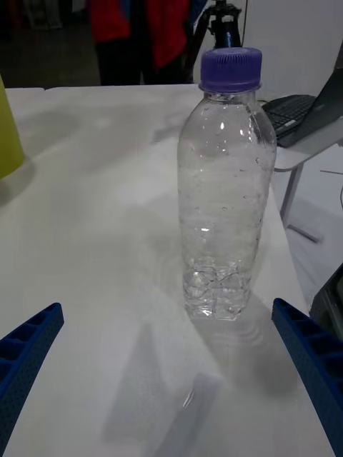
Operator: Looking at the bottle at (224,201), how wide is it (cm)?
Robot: Somewhere near 5.6cm.
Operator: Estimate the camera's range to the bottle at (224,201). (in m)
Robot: About 0.172m from the camera.
